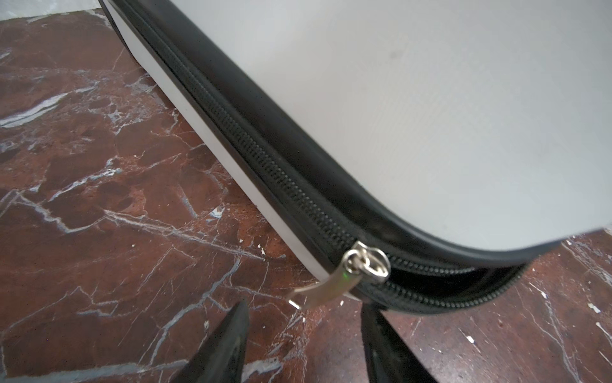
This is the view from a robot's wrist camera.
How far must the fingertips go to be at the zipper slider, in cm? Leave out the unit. 4.0
